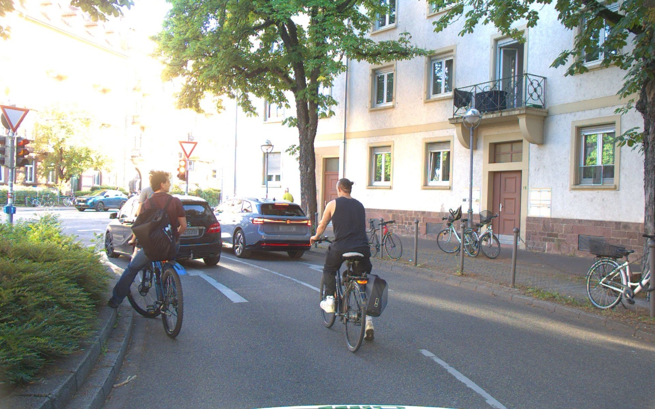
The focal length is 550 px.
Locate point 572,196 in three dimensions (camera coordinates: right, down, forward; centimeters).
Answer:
(662, -13, 1522)

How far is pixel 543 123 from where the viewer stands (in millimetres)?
15997

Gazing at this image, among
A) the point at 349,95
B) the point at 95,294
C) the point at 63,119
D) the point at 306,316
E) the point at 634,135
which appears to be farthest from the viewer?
the point at 63,119

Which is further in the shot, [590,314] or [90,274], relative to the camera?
[590,314]

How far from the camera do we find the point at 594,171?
14.8m

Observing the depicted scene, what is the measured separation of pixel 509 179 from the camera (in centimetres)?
1754

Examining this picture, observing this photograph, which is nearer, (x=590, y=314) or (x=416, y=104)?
(x=590, y=314)

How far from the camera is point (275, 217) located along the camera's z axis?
13.8 metres

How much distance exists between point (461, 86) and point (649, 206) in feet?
34.6

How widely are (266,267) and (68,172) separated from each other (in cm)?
4206

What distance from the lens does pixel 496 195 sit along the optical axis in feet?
58.7

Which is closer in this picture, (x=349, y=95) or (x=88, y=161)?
(x=349, y=95)

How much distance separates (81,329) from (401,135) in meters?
17.7

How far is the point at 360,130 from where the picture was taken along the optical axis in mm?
23099

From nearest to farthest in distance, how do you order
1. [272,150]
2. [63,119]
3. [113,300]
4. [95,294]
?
[95,294], [113,300], [272,150], [63,119]

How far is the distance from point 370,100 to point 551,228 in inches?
378

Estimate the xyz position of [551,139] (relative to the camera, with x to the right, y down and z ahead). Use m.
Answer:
(6.29, -1.70, 15.86)

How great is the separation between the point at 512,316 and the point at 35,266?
19.7ft

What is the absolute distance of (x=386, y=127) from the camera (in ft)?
72.1

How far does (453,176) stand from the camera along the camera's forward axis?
755 inches

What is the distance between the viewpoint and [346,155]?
77.5 ft

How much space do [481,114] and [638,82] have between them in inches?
291

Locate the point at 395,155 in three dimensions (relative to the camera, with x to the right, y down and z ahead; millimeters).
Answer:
(2464, -1711, 21531)
